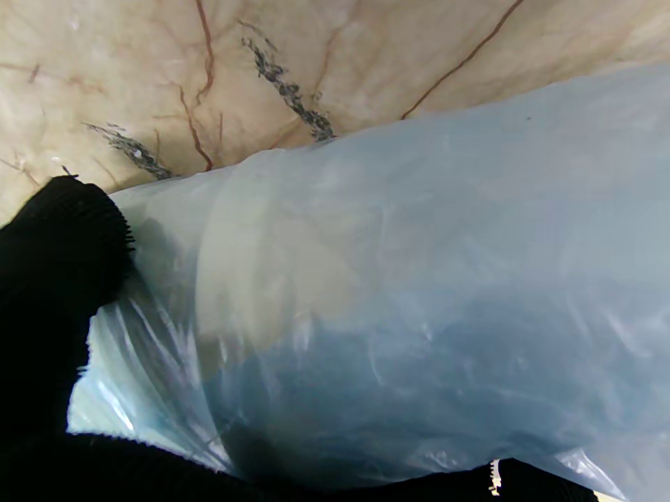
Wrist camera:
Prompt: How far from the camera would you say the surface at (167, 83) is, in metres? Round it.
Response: I'd say 0.09 metres.

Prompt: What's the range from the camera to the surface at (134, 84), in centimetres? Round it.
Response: I'd say 9 centimetres.

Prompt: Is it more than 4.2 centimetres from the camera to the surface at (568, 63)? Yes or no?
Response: Yes

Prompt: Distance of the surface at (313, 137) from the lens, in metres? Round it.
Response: Maybe 0.11 metres.

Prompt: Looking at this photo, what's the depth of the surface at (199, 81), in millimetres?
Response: Depth: 93 millimetres.

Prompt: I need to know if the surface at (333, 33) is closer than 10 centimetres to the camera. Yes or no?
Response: Yes

